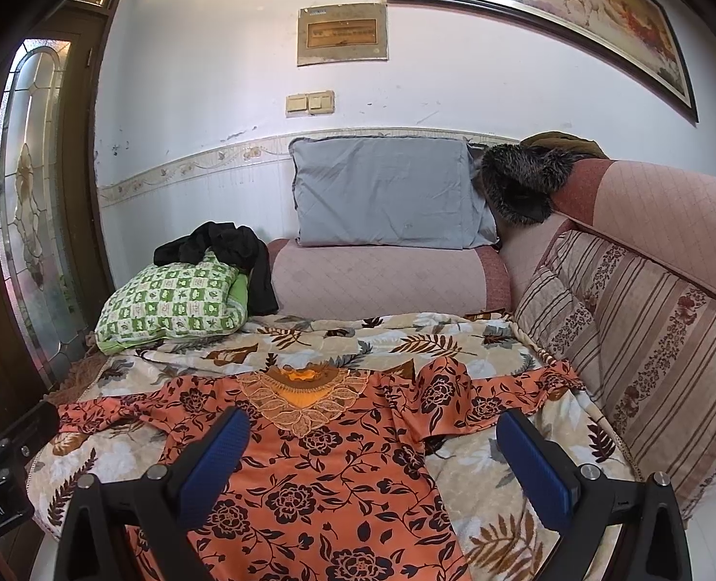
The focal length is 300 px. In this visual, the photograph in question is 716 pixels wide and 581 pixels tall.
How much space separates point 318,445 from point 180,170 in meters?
1.146

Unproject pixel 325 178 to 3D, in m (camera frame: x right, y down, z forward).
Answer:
(-0.104, -0.354, 0.892)

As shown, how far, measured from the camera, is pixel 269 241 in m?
1.095

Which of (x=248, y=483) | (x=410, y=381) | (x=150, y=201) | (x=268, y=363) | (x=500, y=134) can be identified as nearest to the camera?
(x=248, y=483)

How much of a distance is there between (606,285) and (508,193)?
1.564 feet

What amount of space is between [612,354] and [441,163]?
73.3cm

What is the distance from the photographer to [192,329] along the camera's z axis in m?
0.704

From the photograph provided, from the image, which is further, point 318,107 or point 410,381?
point 318,107

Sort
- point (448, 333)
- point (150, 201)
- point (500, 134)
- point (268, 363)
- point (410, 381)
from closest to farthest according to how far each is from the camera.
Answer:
point (410, 381) < point (268, 363) < point (448, 333) < point (500, 134) < point (150, 201)

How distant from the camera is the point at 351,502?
1.114 ft

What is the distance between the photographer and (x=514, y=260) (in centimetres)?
87.4

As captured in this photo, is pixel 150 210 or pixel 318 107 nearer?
pixel 318 107

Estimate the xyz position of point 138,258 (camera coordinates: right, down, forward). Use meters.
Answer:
(-1.051, -0.181, 1.134)

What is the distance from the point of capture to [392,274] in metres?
0.838

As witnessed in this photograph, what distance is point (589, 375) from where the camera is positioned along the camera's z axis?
1.586ft

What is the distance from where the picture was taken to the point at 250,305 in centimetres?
82.8

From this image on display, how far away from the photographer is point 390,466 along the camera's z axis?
0.399 meters

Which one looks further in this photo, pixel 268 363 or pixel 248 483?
pixel 268 363

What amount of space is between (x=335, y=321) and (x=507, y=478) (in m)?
0.602

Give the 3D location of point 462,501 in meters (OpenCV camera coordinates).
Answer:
(0.150, 0.301, 0.329)

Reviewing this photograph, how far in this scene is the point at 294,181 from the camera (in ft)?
3.057

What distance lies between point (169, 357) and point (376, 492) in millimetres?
620

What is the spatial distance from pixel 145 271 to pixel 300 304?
0.542 m
